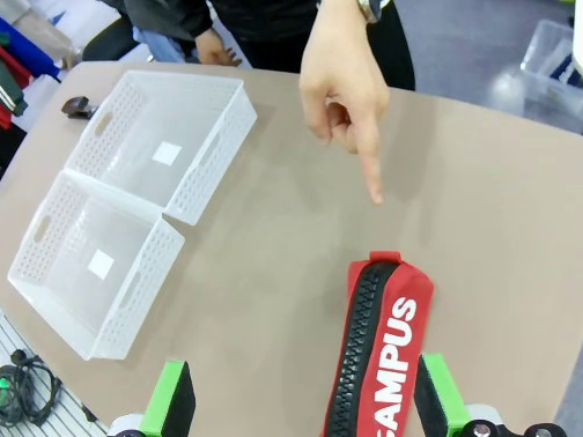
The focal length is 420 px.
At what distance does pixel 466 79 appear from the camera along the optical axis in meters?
1.599

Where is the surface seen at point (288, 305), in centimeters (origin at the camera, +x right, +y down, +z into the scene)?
(-0.3, 10.1, 47.9)

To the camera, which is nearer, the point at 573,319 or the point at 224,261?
the point at 573,319

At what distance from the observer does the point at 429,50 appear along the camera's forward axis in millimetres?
1735

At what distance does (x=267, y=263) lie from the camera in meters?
0.513

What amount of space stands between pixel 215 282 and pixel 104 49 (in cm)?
203.7

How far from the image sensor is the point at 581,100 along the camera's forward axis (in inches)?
51.36

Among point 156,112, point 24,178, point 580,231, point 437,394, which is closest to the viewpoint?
point 437,394

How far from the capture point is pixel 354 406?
1.022 feet

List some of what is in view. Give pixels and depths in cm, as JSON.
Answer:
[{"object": "pouch", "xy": [376, 371], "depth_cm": 34.8}]

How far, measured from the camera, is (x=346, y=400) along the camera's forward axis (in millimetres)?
312

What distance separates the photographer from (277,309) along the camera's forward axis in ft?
1.584

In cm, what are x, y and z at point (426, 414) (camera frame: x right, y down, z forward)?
(4.2, 6.0, 11.6)

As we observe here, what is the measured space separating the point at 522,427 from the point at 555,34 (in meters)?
1.711

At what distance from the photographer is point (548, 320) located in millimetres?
365

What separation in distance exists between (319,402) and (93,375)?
1.146 feet

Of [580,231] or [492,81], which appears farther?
[492,81]

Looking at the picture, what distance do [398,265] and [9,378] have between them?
91.3 cm
